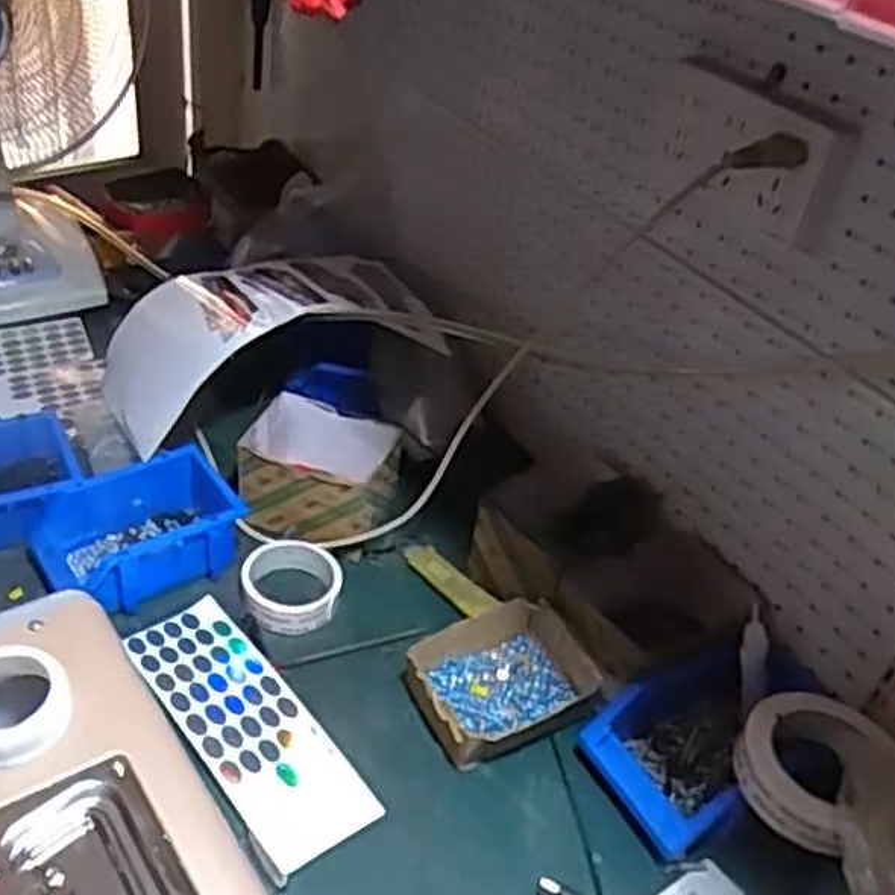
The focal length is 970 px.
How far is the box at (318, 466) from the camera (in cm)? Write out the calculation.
Endpoints: (237, 462), (400, 462)
Real size ~ 16.5 cm
Apparent size = 400 - 237 = 163 px
Distance = focal length * real size / apparent size = 970 * 16.5 / 163 = 98.2 cm
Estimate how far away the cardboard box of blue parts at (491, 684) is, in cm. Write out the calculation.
Endpoints: (422, 716), (576, 640)
Real size ~ 14.6 cm
Apparent size = sqrt((576 - 422)**2 + (716 - 640)**2) = 172 px
Distance = focal length * real size / apparent size = 970 * 14.6 / 172 = 82.3 cm
